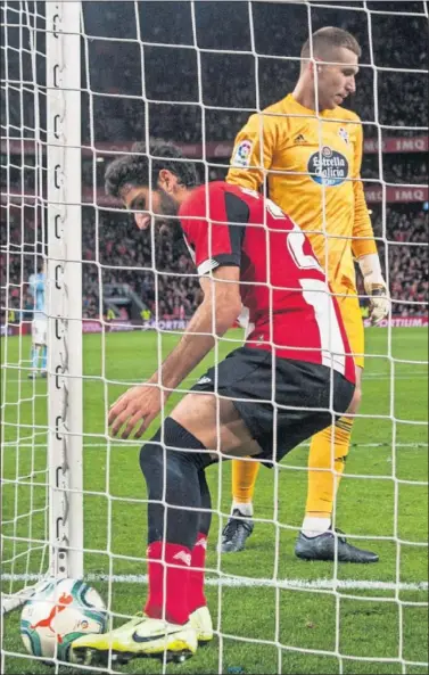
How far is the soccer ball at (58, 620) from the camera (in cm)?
297.1
